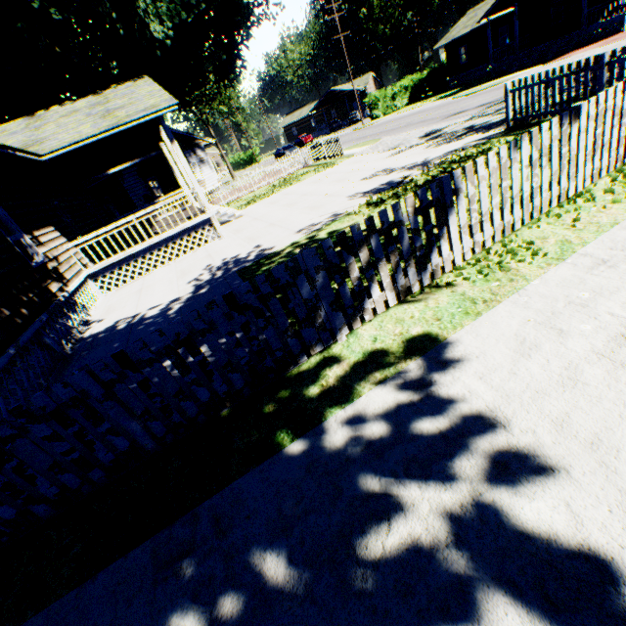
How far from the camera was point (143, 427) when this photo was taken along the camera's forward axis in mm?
3381

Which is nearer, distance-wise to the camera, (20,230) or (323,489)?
(323,489)

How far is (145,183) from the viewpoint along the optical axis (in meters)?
23.1

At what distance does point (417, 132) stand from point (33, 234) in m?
17.6

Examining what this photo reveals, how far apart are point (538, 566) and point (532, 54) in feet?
120

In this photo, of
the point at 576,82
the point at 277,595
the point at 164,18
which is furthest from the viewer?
the point at 164,18

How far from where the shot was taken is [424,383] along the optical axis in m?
3.01

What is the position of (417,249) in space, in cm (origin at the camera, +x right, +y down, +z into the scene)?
(134, -81, 402)

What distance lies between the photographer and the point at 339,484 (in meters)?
2.49

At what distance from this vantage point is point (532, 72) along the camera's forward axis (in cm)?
2044

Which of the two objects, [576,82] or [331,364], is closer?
[331,364]

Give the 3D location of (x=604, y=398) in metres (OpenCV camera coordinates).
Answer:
(2.15, 0.63, 2.30)

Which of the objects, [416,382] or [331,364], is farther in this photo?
[331,364]

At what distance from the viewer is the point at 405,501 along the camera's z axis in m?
2.22

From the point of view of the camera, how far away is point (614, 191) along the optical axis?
465 centimetres

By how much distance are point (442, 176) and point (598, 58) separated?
798 centimetres

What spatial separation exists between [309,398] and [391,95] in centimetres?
4816

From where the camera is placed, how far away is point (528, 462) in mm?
2143

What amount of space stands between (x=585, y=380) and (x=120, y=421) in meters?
4.24

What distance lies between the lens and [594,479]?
6.35 feet

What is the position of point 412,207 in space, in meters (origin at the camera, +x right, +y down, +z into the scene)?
(1.20, -1.27, 3.78)

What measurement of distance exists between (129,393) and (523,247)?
202 inches

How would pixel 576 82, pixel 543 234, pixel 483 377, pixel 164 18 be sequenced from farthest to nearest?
pixel 164 18 → pixel 576 82 → pixel 543 234 → pixel 483 377
